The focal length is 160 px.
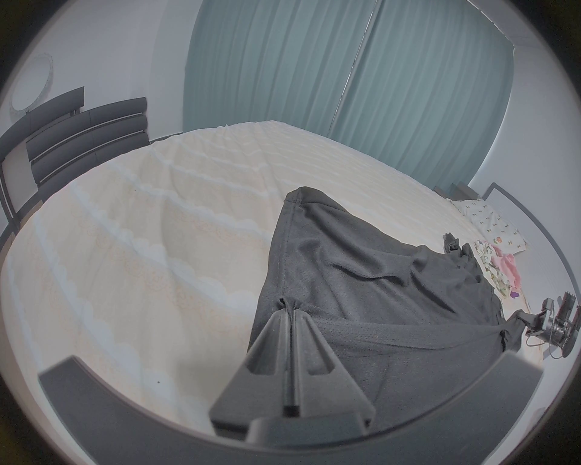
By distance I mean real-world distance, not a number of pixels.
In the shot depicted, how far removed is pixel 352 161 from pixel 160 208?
0.659 metres

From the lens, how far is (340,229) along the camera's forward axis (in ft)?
0.573

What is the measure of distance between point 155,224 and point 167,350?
0.122 m

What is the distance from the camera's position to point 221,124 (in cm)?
139.3

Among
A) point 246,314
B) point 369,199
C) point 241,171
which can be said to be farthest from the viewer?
point 369,199

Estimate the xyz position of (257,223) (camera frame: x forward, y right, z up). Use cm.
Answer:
(17.7, -3.6, 1.1)

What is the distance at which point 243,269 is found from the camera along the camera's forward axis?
12.9 cm

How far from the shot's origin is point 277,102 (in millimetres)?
1150

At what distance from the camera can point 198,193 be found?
19.1cm

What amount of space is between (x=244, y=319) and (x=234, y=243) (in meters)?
0.073

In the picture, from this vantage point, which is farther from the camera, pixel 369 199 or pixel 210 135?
pixel 210 135

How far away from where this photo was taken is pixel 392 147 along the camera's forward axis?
1139 mm

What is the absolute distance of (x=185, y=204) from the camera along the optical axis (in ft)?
0.554

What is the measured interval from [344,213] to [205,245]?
159 millimetres

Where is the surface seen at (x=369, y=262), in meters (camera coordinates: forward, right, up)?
(0.148, 0.082, -0.031)

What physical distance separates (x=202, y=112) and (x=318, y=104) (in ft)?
4.076

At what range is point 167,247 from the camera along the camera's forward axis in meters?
0.119

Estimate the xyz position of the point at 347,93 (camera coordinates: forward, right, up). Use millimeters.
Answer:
(964, 470, 1122)

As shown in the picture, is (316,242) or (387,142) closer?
(316,242)

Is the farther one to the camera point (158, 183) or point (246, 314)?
point (158, 183)

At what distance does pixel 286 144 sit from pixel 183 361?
1.897 feet

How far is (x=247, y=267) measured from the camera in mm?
132

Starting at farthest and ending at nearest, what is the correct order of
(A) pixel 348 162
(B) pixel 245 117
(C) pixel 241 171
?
(B) pixel 245 117 → (A) pixel 348 162 → (C) pixel 241 171
